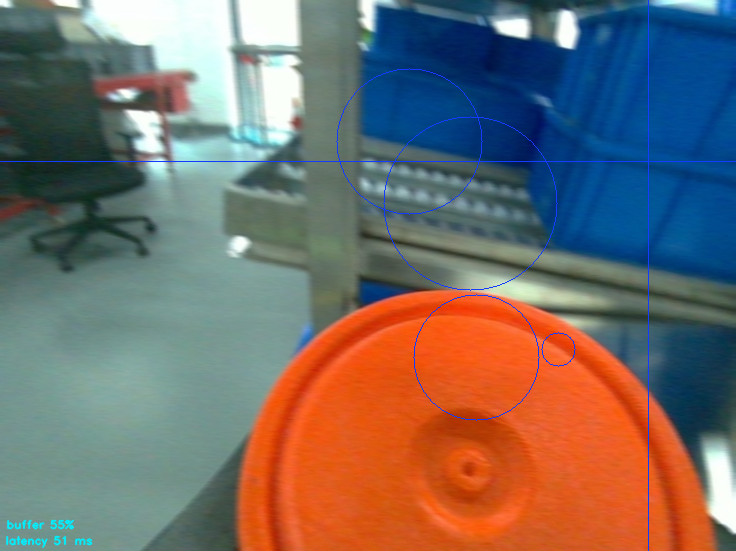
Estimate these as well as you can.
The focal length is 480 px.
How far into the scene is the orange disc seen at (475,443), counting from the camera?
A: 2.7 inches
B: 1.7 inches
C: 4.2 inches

A

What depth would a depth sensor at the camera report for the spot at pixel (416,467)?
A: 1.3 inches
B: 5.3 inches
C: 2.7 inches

C

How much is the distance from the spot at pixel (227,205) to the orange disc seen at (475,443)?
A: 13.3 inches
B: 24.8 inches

B

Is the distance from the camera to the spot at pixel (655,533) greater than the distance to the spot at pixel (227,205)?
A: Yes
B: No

B

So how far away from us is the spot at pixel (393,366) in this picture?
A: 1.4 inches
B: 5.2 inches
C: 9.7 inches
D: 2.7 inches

D

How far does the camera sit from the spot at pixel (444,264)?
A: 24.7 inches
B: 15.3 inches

A

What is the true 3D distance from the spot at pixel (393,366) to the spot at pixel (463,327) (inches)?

0.5 inches.

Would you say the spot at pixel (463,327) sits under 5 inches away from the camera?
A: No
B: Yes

B

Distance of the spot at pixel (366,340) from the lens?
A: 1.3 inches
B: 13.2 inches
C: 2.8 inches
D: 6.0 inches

C

